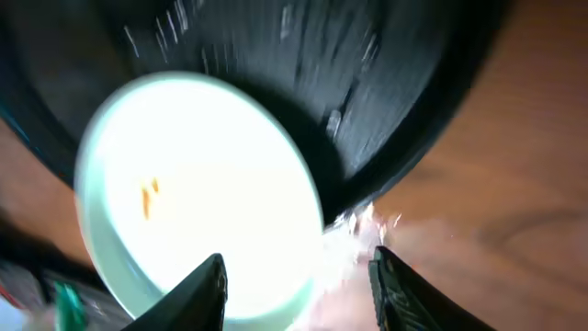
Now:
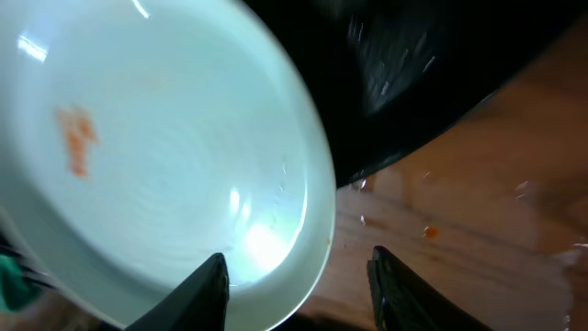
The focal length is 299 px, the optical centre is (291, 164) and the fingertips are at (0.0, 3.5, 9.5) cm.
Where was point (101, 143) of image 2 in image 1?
[162, 195]
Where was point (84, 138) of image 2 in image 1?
[152, 192]
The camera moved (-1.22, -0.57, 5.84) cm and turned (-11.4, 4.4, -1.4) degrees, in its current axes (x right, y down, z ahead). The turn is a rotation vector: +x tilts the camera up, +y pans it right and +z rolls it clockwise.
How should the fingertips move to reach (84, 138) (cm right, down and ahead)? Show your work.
Match in image 1: (152, 192)
Lens distortion: small
With the camera's turn undone = (152, 192) rotated by (11.4, -4.4, 1.4) degrees = (123, 128)
Shift in x = 123 − 84 = 39 px
Pixels from centre = 123 − 291 = -168 px
Depth = (focal length × move right − pixels from centre × move ahead) ÷ shift = (299 × (-1.22) − (-168) × 5.84) ÷ 39 = (-364.78 − (-981.12)) ÷ 39 = 616.34 ÷ 39 = 15.8 cm
Right of the camera ≈ -11.1 cm
Down from the camera ≈ -1.4 cm
Offset = (right, down, depth) − fingertips = (-11.1, -1.4, 15.8) − (0.0, 3.5, 9.5) = (-11.1, -4.9, 6.3) cm
Is that point where the fingertips would close? no
